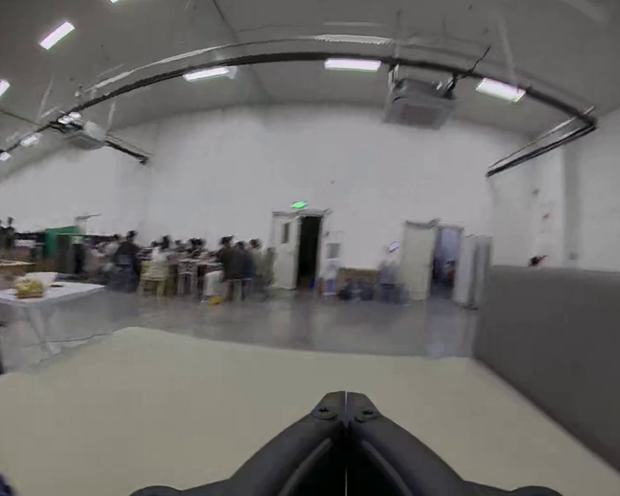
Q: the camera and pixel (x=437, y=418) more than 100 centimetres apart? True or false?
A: False
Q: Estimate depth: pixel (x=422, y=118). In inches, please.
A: ~155.3 inches
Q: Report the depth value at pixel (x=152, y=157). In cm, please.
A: ~792.9 centimetres
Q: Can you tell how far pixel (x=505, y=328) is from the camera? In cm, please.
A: ~94.8 centimetres
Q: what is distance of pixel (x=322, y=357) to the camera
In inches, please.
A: ~48.9 inches
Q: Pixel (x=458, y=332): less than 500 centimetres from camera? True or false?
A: True
